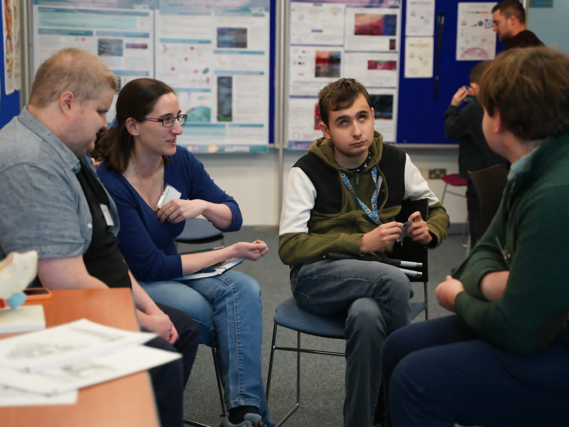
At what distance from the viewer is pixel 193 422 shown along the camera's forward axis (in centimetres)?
249

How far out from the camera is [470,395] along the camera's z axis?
154 centimetres

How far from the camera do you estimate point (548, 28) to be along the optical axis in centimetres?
523

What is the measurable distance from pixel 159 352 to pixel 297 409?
5.22ft

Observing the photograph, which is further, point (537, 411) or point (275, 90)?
point (275, 90)

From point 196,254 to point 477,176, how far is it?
125 cm

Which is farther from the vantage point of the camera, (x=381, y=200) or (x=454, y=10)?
(x=454, y=10)

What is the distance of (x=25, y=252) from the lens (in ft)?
4.90

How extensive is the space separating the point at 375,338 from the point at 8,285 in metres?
1.16

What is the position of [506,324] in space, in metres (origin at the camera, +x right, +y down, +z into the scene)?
(0.46, 0.23, 1.46)

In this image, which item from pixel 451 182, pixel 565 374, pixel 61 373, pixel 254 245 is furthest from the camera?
pixel 451 182

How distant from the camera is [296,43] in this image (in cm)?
545

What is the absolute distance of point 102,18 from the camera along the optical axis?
5290 millimetres

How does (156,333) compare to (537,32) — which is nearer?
(156,333)

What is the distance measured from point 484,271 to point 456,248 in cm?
383

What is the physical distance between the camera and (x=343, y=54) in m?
5.51

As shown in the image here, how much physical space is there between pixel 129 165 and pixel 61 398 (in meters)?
1.42

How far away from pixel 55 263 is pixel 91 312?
0.28m

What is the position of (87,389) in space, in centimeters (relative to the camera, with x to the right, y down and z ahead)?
(-30, 27, 106)

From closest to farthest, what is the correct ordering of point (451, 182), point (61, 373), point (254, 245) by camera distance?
point (61, 373), point (254, 245), point (451, 182)

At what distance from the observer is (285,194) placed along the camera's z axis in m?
2.43

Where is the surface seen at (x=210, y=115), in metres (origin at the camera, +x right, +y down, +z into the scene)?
(-0.58, -0.76, 5.47)

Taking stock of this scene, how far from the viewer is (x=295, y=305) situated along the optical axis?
94.3 inches
